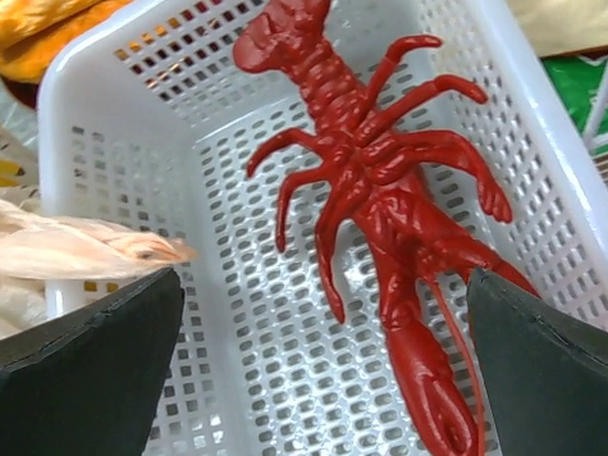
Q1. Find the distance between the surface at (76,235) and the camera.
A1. 239 mm

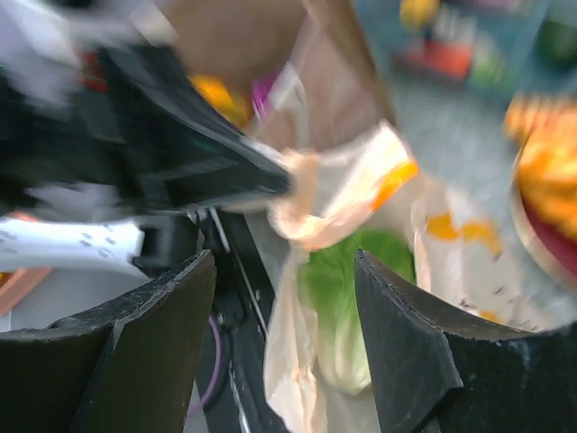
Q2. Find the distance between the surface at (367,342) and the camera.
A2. 120 mm

